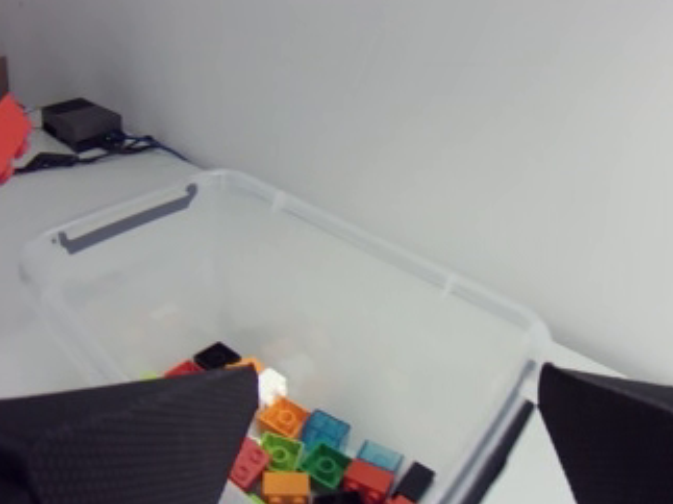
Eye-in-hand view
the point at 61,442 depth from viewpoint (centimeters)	5
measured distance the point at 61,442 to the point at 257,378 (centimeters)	6
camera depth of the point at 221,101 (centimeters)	75
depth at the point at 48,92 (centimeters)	130
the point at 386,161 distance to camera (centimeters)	59
